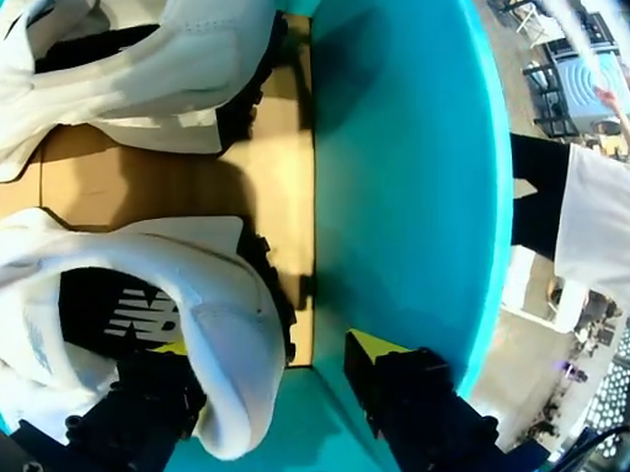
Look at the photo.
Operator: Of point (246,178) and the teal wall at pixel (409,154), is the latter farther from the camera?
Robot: nope
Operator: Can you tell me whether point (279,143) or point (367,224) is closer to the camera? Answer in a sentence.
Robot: Between point (279,143) and point (367,224), the one that comes first in depth is point (367,224).
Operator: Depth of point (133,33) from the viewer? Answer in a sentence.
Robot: The distance from the camera to point (133,33) is 83 millimetres.
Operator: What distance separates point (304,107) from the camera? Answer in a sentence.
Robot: Along the camera's viewing axis, point (304,107) is 167 millimetres out.
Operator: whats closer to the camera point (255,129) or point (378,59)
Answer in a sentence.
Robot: Of point (255,129) and point (378,59), nearest the camera position is point (378,59).
